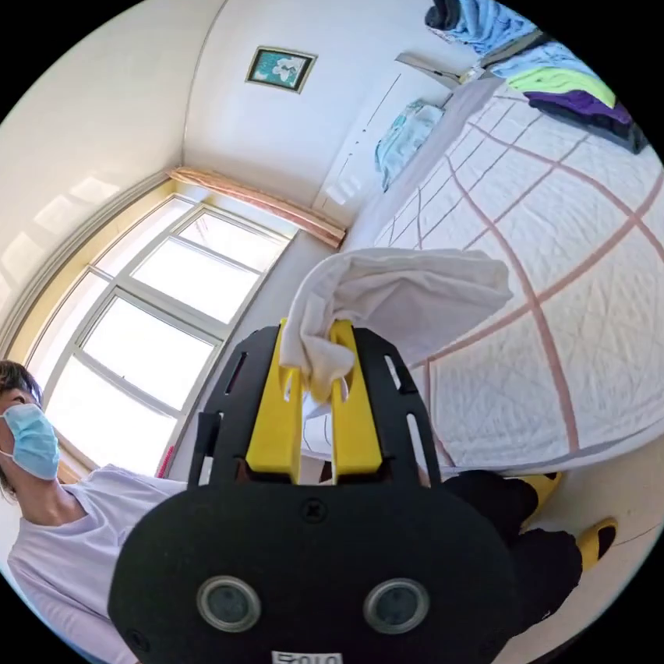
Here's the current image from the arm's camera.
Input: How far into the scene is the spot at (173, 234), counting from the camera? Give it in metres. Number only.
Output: 1.676
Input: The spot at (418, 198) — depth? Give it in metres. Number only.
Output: 0.741
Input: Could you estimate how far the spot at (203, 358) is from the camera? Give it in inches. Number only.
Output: 57.7
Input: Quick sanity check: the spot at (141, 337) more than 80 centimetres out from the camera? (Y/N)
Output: Y
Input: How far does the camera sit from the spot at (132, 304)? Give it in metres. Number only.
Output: 1.305
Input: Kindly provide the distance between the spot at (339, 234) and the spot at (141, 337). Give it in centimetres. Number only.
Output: 199.1
